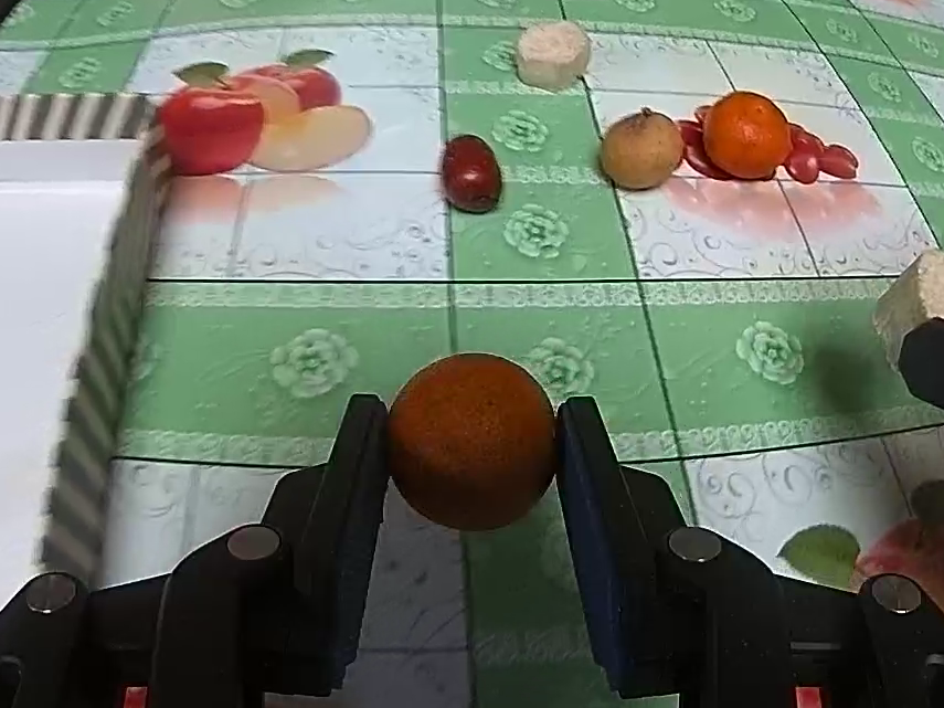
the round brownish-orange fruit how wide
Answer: About 2.8 centimetres
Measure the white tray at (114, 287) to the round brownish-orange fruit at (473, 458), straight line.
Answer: About 11.5 centimetres
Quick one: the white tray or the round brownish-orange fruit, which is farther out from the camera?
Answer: The white tray
